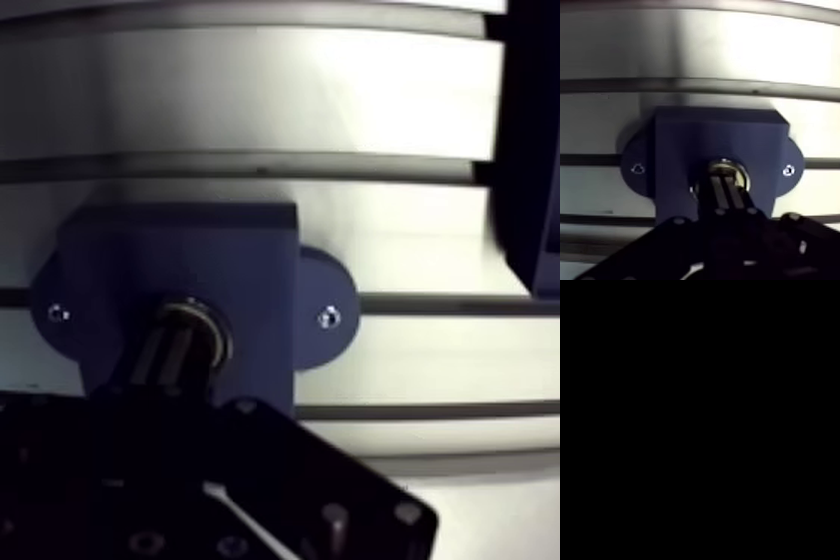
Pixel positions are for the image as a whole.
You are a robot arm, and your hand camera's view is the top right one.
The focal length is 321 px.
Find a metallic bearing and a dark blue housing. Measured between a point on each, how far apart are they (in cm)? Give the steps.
Metallic bearing: pixel (741, 176), depth ≈ 17.5 cm
Dark blue housing: pixel (717, 137), depth ≈ 17.2 cm
Offset in the image plane ≈ 2.6 cm
Depth offset = 17.5 - 17.2 = 0.3 cm
Distance = √(offset in the image plane² + depth offset²) = √(2.6² + 0.3²) = 2.6 cm
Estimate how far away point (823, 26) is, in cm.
16.2
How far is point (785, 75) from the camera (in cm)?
17.7
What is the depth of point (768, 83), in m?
0.187
